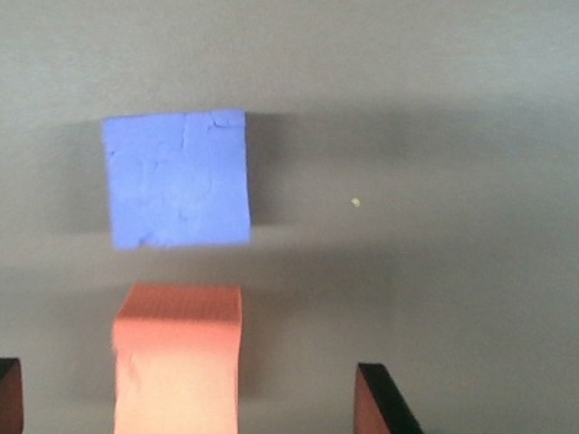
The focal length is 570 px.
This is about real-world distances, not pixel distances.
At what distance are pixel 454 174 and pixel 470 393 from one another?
0.126 metres

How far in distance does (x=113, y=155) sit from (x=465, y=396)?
0.783 ft

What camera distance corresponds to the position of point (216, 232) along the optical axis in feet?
0.808

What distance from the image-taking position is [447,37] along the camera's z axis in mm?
299

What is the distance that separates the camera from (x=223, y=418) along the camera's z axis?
0.850 feet

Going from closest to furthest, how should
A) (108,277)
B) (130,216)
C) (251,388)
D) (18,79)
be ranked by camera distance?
1. (130,216)
2. (18,79)
3. (108,277)
4. (251,388)

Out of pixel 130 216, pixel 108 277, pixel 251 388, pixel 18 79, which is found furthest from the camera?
pixel 251 388

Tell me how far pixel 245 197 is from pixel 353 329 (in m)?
0.118

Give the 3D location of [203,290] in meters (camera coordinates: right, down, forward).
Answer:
(-0.046, 0.039, 0.303)

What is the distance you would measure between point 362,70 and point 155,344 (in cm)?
17.2

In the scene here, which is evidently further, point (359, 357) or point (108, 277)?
point (359, 357)

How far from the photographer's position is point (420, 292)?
0.323 metres

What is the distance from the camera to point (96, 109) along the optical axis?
0.285 metres

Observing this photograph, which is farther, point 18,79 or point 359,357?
point 359,357

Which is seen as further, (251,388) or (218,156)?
(251,388)

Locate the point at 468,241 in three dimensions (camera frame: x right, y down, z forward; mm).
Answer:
(96, 12, 321)

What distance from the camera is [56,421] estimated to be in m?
0.314

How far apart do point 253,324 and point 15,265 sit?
0.440 feet

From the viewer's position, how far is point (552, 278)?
0.330m

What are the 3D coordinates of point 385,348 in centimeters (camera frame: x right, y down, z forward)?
(5.2, 7.3, 32.7)

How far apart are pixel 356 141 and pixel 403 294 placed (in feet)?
0.290

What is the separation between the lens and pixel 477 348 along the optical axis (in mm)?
333

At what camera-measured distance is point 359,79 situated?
0.977 feet
